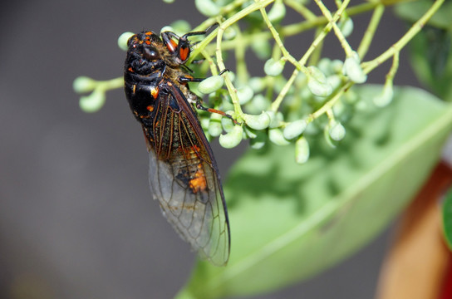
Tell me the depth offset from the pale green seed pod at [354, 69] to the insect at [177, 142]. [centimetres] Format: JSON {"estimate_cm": 3.5}
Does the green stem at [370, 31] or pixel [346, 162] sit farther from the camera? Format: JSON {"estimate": "pixel [346, 162]"}
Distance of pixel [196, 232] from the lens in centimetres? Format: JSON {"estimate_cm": 14.3}
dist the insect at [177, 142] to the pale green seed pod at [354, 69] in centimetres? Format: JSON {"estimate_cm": 4.4}
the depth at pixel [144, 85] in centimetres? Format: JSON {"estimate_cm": 13.5}
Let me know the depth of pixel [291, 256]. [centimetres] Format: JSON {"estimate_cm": 14.8}
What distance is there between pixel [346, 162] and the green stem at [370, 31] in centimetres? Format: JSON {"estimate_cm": 3.4}
